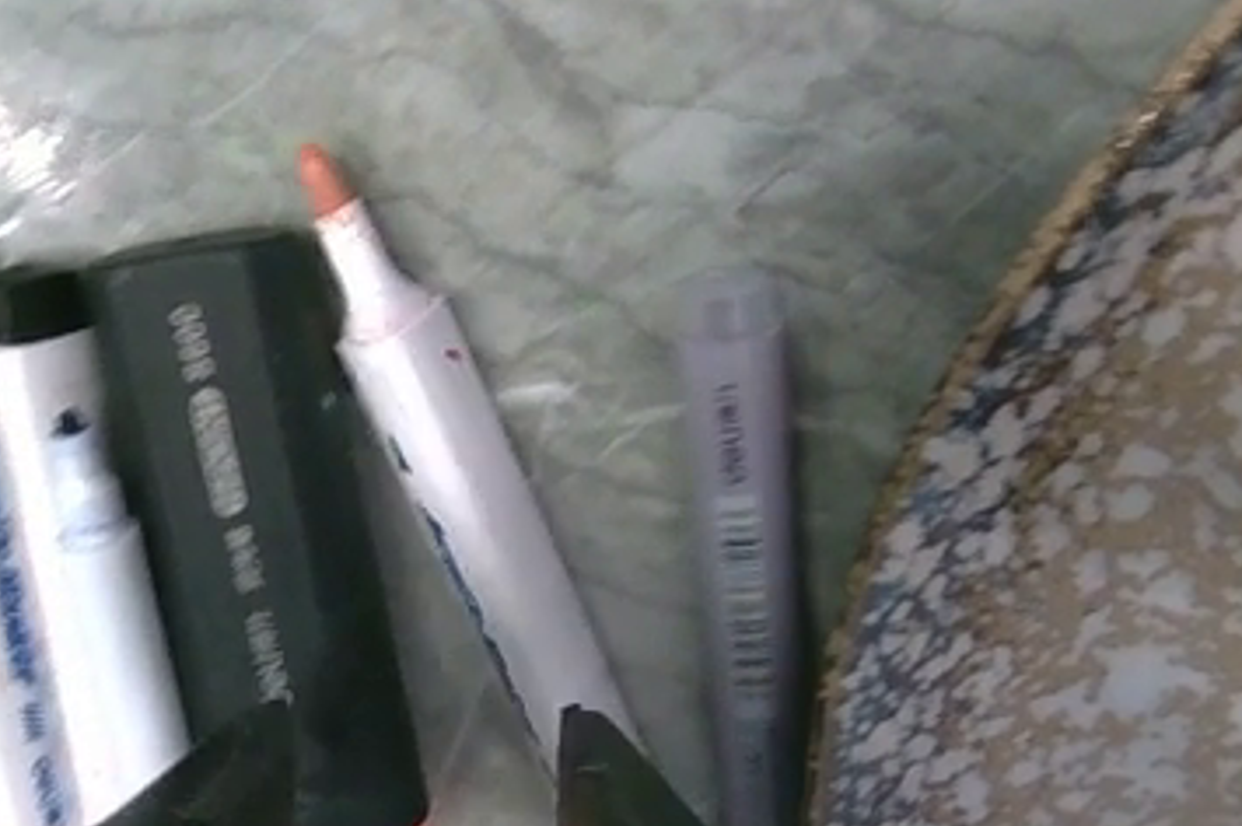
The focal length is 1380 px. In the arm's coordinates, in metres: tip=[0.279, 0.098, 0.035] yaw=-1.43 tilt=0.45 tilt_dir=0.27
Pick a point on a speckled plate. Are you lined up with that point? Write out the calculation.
Speckled plate: pixel (1215, 505)
Going straight down, the gripper lands at: (438, 638)
Offset right in the picture ~ 0.086 m
Offset up in the picture ~ 0.023 m
Picture right, in the arm's axes = (cos(yaw), sin(yaw)) = (cos(-1.43), sin(-1.43)) = (0.140, -0.990)
Picture up, in the arm's axes = (-sin(yaw), cos(yaw)) = (0.990, 0.140)
Move = offset right * picture right + offset up * picture up = 0.086 * (0.140, -0.990) + 0.023 * (0.990, 0.140) = (0.035, -0.082) m
Goal = tip + move = (0.279, 0.098) + (0.035, -0.082) = (0.314, 0.016) m
Distance to move = sqrt(0.035**2 + (-0.082)**2) = 0.089 m
Lined up (within 0.02 m)? 0.089 >= 0.02, so no
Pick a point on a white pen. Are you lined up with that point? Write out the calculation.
White pen: pixel (407, 351)
Going straight down, the gripper lands at: (438, 638)
Offset right in the picture ~ -0.002 m
Offset up in the picture ~ 0.040 m
Picture right, in the arm's axes = (cos(yaw), sin(yaw)) = (cos(-1.43), sin(-1.43)) = (0.140, -0.990)
Picture up, in the arm's axes = (-sin(yaw), cos(yaw)) = (0.990, 0.140)
Move = offset right * picture right + offset up * picture up = -0.002 * (0.140, -0.990) + 0.040 * (0.990, 0.140) = (0.039, 0.008) m
Goal = tip + move = (0.279, 0.098) + (0.039, 0.008) = (0.318, 0.106) m
Distance to move = sqrt(0.039**2 + 0.008**2) = 0.040 m
Lined up (within 0.02 m)? 0.040 >= 0.02, so no
